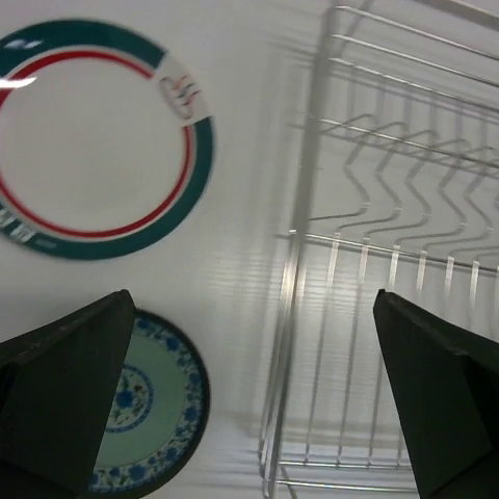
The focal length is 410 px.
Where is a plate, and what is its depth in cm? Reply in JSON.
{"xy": [82, 140], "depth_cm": 33.4}
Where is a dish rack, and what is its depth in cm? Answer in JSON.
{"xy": [434, 202], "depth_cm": 42.0}
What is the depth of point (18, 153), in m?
0.320
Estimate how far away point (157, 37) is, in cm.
36.2
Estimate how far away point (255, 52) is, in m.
0.385
